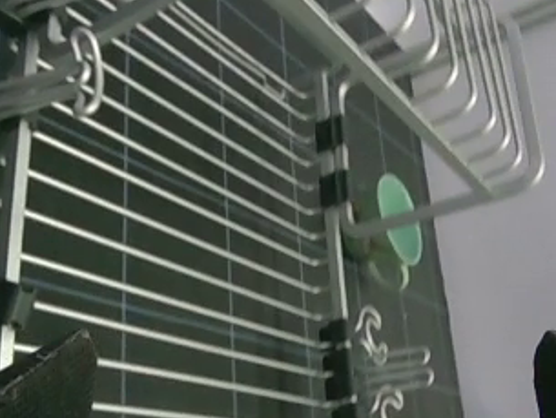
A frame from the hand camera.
Q: How far back from the lens is the point at (298, 84)? Tell me briefly.
A: Estimated at 71.3 centimetres.
Q: How far back from the lens is the point at (476, 285)? Tell me briefly.
A: Estimated at 96.3 centimetres.
Q: How far back from the lens is the point at (4, 8)? Tell me briefly.
A: Estimated at 36.8 centimetres.
